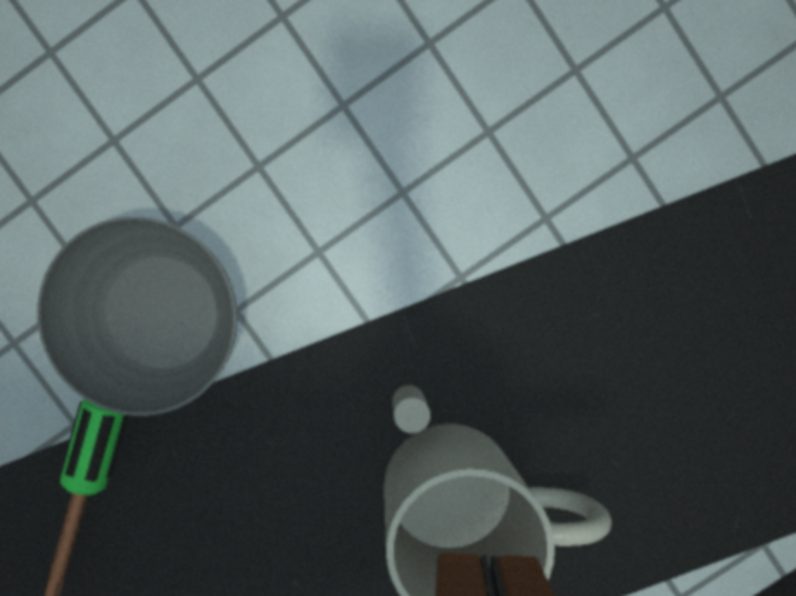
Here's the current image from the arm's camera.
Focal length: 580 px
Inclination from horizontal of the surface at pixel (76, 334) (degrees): 58
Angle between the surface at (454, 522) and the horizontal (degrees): 0
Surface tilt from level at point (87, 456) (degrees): 8
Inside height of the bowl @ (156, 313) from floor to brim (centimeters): 3
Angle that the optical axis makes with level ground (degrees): 87
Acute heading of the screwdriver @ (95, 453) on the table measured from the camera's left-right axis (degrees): 72
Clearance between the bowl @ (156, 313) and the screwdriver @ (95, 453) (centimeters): 1
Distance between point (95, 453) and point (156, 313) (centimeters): 8
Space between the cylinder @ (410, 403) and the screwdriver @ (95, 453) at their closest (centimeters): 15
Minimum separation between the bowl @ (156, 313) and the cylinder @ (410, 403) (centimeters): 9
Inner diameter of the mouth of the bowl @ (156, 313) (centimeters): 10
